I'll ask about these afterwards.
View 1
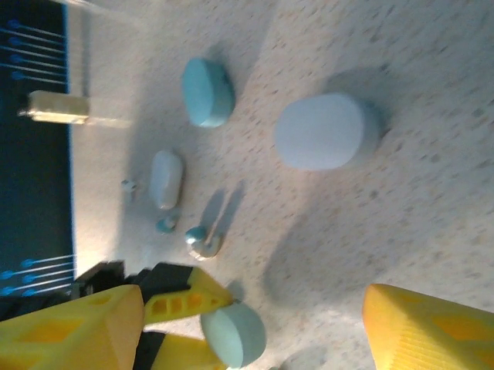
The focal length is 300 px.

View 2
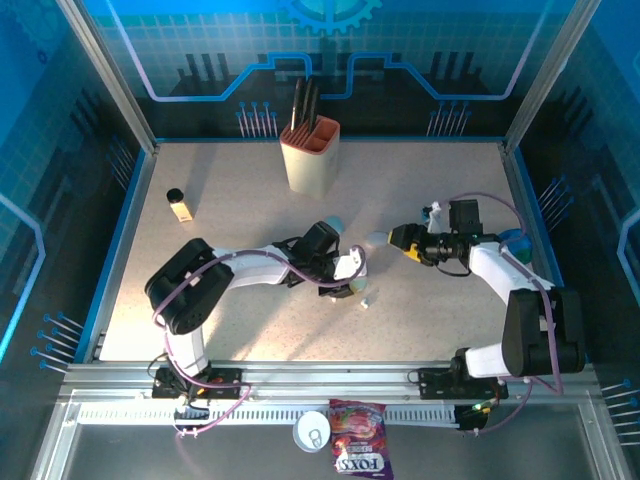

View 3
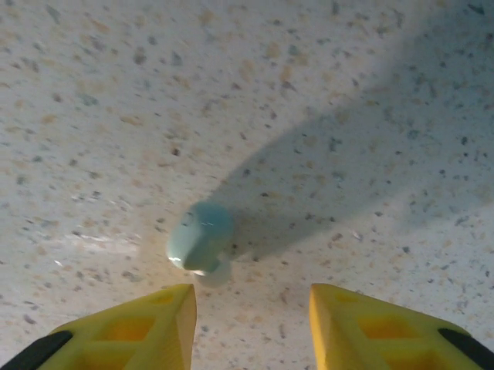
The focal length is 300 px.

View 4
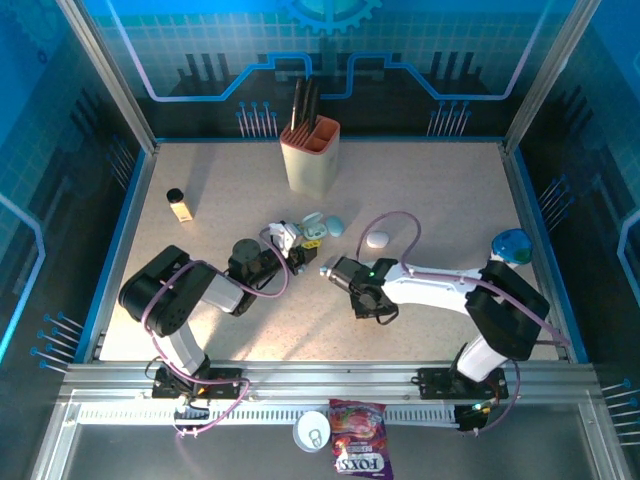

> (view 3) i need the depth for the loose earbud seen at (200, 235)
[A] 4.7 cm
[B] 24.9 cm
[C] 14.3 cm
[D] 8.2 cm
[D]
